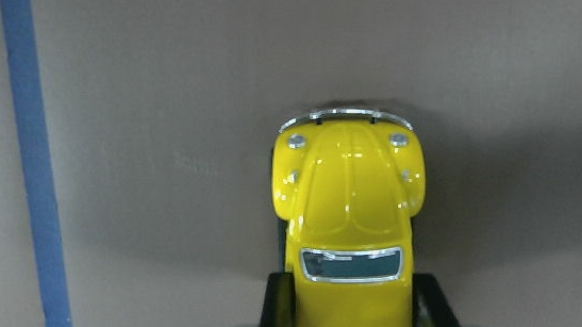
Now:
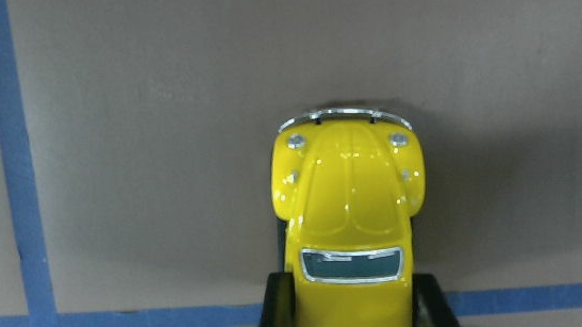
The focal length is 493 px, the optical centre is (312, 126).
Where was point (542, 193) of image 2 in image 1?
[550, 265]
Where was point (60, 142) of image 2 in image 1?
[86, 208]
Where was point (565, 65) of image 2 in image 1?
[576, 145]
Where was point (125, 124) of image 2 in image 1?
[149, 192]
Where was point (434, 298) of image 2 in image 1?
on the gripper
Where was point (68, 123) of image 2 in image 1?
[95, 190]
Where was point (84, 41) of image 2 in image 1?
[113, 114]
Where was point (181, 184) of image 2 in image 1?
[202, 250]
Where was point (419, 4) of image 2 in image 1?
[437, 85]
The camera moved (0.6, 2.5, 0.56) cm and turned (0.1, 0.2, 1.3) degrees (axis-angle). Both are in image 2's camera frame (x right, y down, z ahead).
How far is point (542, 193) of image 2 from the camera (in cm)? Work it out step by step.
Same point in image 1: (550, 265)
Lens distortion: small
With the camera's turn undone = (550, 265) rotated by (-0.1, -0.2, -1.3) degrees = (551, 260)
Parallax in y = 260 - 193 = 67 px
Pixels from centre = 260 - 126 = 134 px
Depth = (focal length * move down - pixels from centre * move ahead) / parallax = (493 * 2.5 - 134 * 0.56) / 67 = (1232.5 - 75.04) / 67 = 1157.46 / 67 = 17.3 cm
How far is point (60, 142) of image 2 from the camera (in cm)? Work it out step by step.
Same point in image 1: (86, 208)
Lens distortion: small
With the camera's turn undone = (86, 208) rotated by (-0.1, -0.2, -1.3) degrees = (86, 214)
Parallax in y = 214 - 142 = 72 px
Pixels from centre = 214 - 126 = 88 px
Depth = (focal length * move down - pixels from centre * move ahead) / parallax = (493 * 2.5 - 88 * 0.56) / 72 = (1232.5 - 49.28) / 72 = 1183.22 / 72 = 16.4 cm
